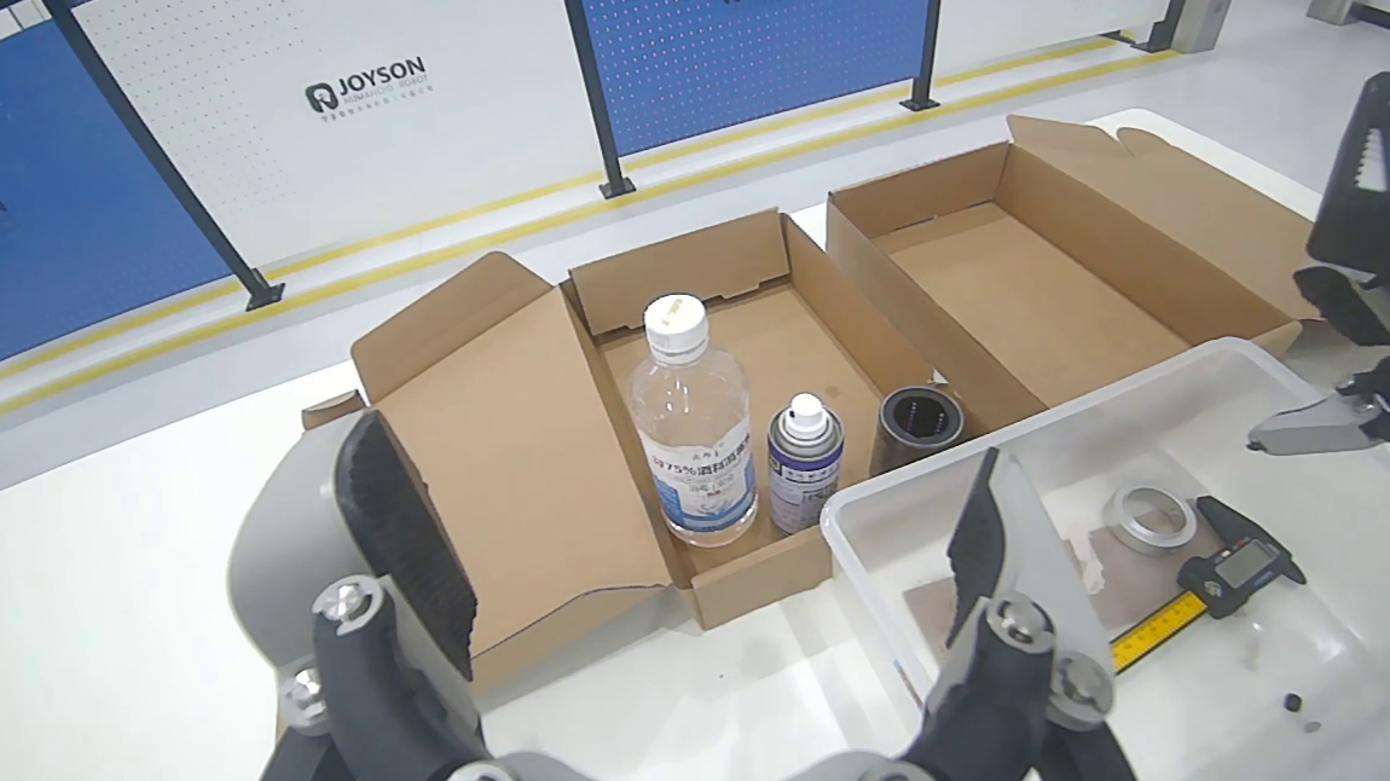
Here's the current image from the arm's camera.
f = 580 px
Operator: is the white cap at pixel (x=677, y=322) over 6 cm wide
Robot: No.
